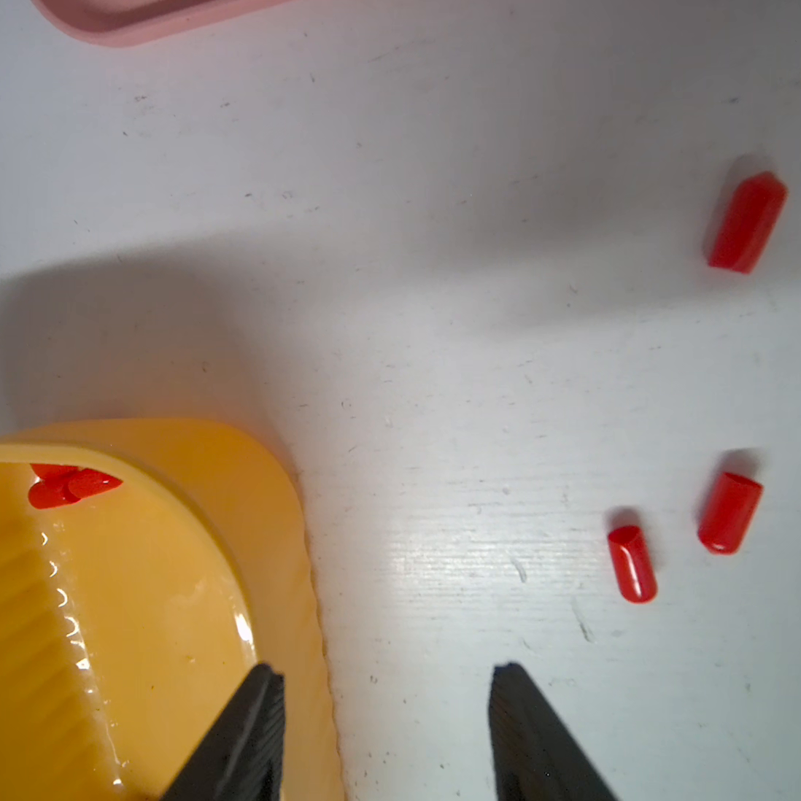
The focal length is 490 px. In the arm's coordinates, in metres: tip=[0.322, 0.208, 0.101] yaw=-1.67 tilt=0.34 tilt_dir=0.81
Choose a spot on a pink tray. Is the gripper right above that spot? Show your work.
Pink tray: pixel (109, 9)
Spot straight below the gripper: (446, 494)
Error right in the image ~ -0.116 m
Error up in the image ~ 0.150 m
Image right, in the arm's axes = (cos(yaw), sin(yaw)) = (cos(-1.67), sin(-1.67)) = (-0.099, -0.995)
Image up, in the arm's axes = (-sin(yaw), cos(yaw)) = (0.995, -0.099)
Move = error right * image right + error up * image up = -0.116 * (-0.099, -0.995) + 0.150 * (0.995, -0.099) = (0.161, 0.101) m
Target = tip + move = (0.322, 0.208) + (0.161, 0.101) = (0.483, 0.309) m
Distance to move = sqrt(0.161**2 + 0.101**2) = 0.190 m
Lined up (within 0.02 m)? 0.190 >= 0.02, so no
